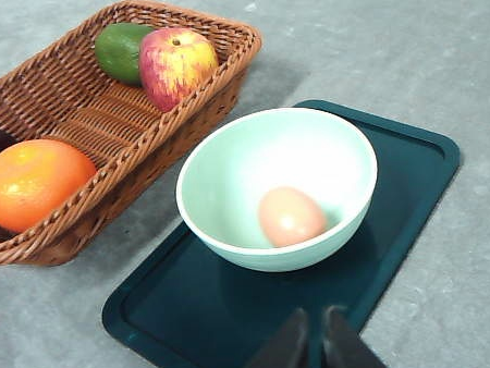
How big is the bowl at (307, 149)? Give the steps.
Actual size: about 12.7 cm
Opposite edges: (176, 189), (372, 189)
Apparent size = 372 - 176 = 196 px
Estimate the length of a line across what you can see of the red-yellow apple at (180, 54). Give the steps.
Actual size: about 6.6 cm
Opposite edges: (143, 84), (203, 37)
Apparent size = sqrt((203 - 143)^2 + (84 - 37)^2) = 76 px
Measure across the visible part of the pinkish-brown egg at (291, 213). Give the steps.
Actual size: about 4.5 cm
Opposite edges: (260, 224), (318, 204)
Apparent size = sqrt((318 - 260)^2 + (224 - 204)^2) = 61 px
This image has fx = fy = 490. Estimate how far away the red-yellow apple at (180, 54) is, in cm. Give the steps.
Depth = focal length * actual size / apparent size = 490 * 6.6 / 76 = 42.6 cm
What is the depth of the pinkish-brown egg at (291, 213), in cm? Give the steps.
Depth = focal length * actual size / apparent size = 490 * 4.5 / 61 = 36.1 cm
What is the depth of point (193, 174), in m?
0.340
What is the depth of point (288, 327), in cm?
11.3
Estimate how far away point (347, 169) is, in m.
0.353
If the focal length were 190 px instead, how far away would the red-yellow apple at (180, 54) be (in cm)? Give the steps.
Depth = focal length * actual size / apparent size = 190 * 6.6 / 76 = 16.5 cm
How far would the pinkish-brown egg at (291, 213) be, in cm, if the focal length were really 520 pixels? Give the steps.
Depth = focal length * actual size / apparent size = 520 * 4.5 / 61 = 38.4 cm
